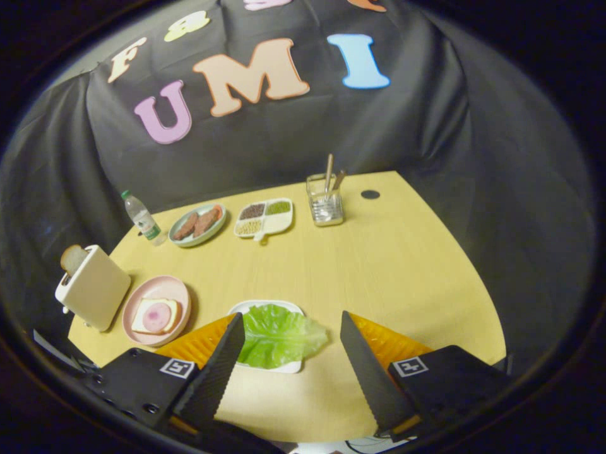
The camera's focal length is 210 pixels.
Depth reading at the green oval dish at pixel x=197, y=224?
58.5 centimeters.
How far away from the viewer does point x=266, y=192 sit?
74.6 centimeters.
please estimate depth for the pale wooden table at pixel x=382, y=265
37.4 centimeters.
